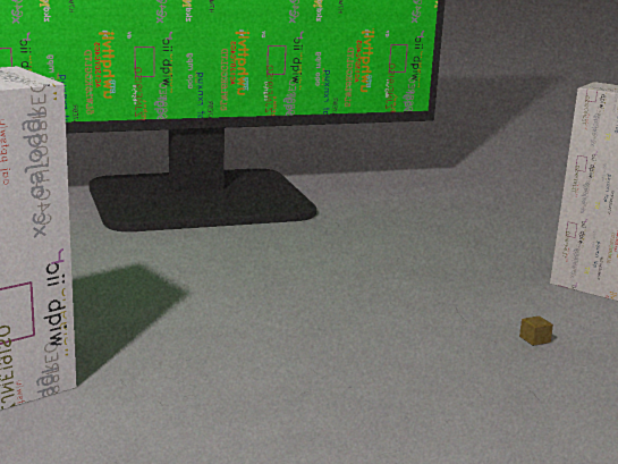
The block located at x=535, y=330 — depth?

Looks like 0.716 m.

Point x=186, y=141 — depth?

Looks like 0.999 m.

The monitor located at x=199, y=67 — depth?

Looks like 0.968 m.

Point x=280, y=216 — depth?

Looks like 0.962 m.

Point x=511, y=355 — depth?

Looks like 0.704 m.

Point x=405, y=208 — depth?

Looks like 1.031 m.

